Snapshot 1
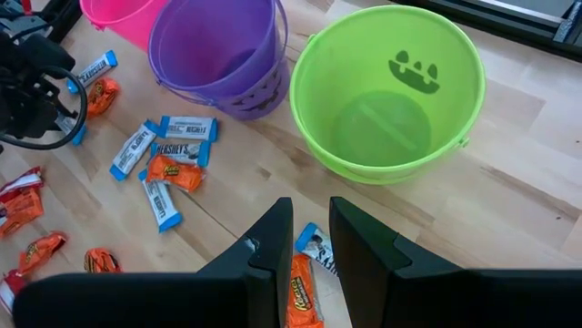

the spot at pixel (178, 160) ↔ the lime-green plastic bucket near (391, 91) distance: 28.2 centimeters
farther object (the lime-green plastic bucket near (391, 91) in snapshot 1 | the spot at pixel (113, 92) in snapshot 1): the spot at pixel (113, 92) in snapshot 1
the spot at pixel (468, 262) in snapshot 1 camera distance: 28.0 centimeters
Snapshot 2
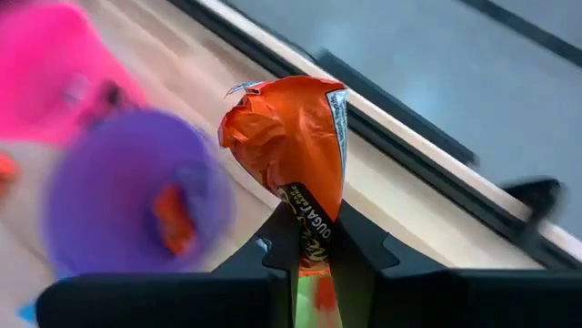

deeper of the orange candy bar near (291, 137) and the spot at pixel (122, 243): the spot at pixel (122, 243)
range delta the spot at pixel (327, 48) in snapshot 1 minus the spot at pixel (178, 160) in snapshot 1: -12.6 centimeters
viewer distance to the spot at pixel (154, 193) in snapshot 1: 39.5 centimeters
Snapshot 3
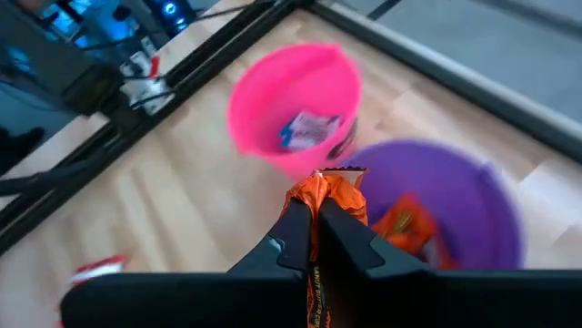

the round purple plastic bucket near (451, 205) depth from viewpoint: 28.3 centimeters
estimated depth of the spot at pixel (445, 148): 23.5 centimeters
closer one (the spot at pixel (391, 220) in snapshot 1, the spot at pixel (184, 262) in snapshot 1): the spot at pixel (391, 220) in snapshot 1
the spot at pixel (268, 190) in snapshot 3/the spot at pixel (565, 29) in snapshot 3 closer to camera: the spot at pixel (268, 190) in snapshot 3
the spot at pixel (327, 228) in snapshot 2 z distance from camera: 8.7 centimeters
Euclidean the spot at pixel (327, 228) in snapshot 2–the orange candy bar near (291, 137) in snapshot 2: 3.0 centimeters
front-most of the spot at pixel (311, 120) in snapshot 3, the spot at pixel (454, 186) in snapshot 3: the spot at pixel (454, 186) in snapshot 3
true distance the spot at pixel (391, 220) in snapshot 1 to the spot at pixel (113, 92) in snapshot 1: 45.3 centimeters
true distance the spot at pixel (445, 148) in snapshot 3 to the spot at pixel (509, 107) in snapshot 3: 16.9 centimeters
